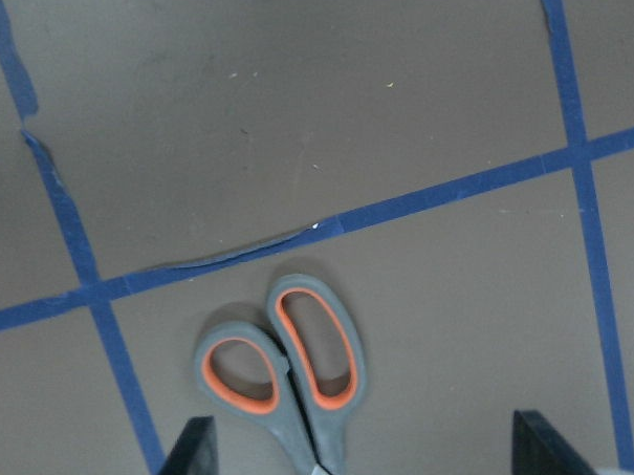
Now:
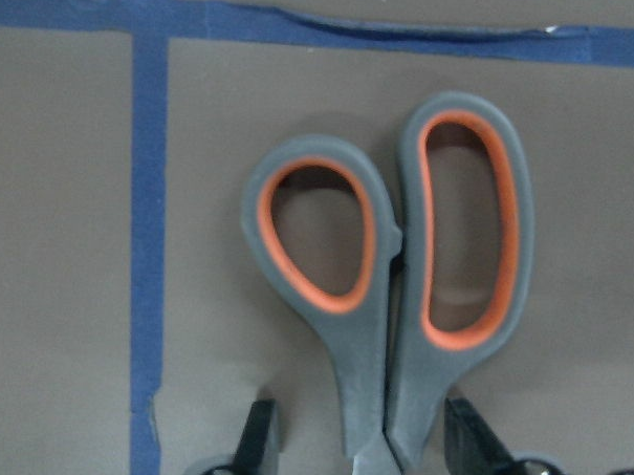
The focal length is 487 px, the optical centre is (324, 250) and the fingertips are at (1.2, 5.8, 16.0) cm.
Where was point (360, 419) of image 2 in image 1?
[303, 463]
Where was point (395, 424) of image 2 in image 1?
[323, 457]
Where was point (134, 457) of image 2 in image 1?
out of view
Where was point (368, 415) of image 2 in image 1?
[306, 459]
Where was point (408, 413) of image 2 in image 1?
[328, 449]
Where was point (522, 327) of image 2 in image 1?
[372, 380]
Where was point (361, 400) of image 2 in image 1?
[299, 452]
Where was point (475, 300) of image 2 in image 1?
[342, 374]
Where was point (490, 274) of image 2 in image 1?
[343, 358]
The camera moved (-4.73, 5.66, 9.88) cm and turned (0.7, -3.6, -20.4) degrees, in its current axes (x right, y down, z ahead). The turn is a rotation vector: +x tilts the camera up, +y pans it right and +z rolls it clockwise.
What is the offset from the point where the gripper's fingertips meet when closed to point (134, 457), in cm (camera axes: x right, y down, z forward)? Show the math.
Same point in image 1: out of view, so can't triangulate
Depth by eye ≈ 15.6 cm
Right of the camera = (x − centre x) × depth / focal length = (134 − 324) × 15.6 / 487 = -6.1 cm
Down from the camera = (y − centre y) × depth / focal length = (457 − 250) × 15.6 / 487 = 6.6 cm
From the fingertips = (right, down, depth) − fingertips = (-6.1, 6.6, 15.6) − (1.2, 5.8, 16.0) = (-7.3, 0.8, -0.4) cm
Between the fingers? no
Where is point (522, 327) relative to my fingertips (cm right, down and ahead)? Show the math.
Same point in image 1: (372, 380)
Lens distortion: small
With the camera's turn undone = (372, 380) rotated by (-0.7, 3.6, 20.4) degrees = (353, 401)
Parallax in x = 353 − 522 = -169 px
Pixels from centre = 353 − 324 = 29 px
Depth = (focal length × move right − pixels from centre × move ahead) / parallax = (487 × (-4.73) − 29 × 9.88) / (-169) = (-2303.51 − 286.52) / (-169) = -2590.03 / (-169) = 15.3 cm
Right of the camera = (x − centre x) × depth / focal length = (522 − 324) × 15.3 / 487 = 6.2 cm
Down from the camera = (y − centre y) × depth / focal length = (327 − 250) × 15.3 / 487 = 2.4 cm
From the fingertips = (right, down, depth) − fingertips = (6.2, 2.4, 15.3) − (1.2, 5.8, 16.0) = (5.0, -3.4, -0.7) cm
Between the fingers? no
